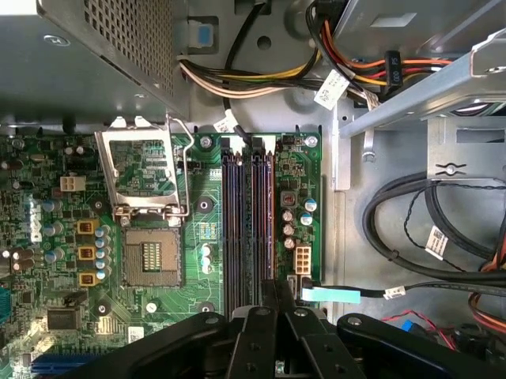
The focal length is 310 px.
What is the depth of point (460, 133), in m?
0.169
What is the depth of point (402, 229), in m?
0.230
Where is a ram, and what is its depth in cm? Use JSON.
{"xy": [262, 221], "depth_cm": 21.0}
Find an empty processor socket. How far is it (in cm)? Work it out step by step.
Pixel: (149, 256)
Opposite edges: (122, 257), (179, 257)
Span in pixels = 179 − 122 = 57 px
True span ≈ 4.0 cm
Depth = focal length × true span / span in pixels = 310 × 4.0 / 57 = 21.8 cm
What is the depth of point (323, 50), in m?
0.166
